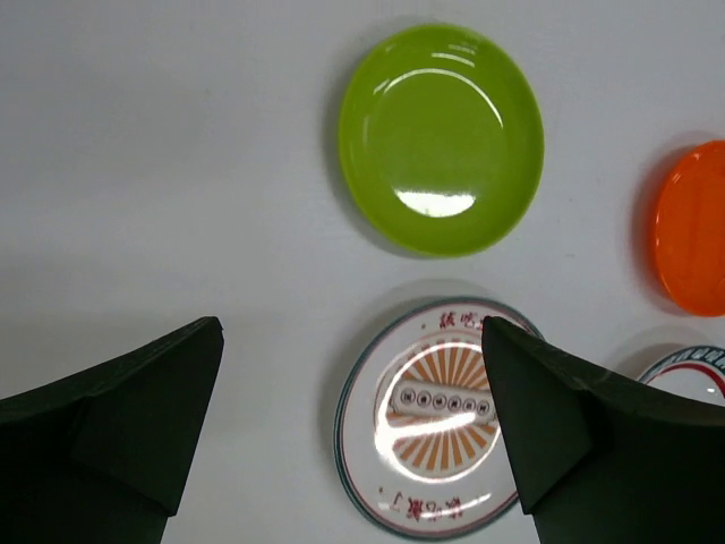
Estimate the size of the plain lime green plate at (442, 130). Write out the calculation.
Real size ≈ 14.9 cm
Edge pixels: (441, 25), (441, 255)
Size in the image = 255 - 25 = 230 px
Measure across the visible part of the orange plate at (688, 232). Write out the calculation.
Real size ≈ 13.3 cm
Edge pixels: (688, 153), (688, 312)
Size in the image = 312 - 153 = 159 px
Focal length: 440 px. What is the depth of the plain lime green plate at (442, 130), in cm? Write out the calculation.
Distance = focal length · real size / size in the image = 440 · 14.9 / 230 = 28.5 cm
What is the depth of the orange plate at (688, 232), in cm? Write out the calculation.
Distance = focal length · real size / size in the image = 440 · 13.3 / 159 = 36.8 cm
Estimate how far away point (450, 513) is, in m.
0.334
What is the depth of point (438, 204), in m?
0.306
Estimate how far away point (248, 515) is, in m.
0.290
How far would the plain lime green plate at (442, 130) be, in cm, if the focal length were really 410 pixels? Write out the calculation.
Distance = focal length · real size / size in the image = 410 · 14.9 / 230 = 26.6 cm
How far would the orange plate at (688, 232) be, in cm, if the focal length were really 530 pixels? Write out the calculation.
Distance = focal length · real size / size in the image = 530 · 13.3 / 159 = 44.3 cm
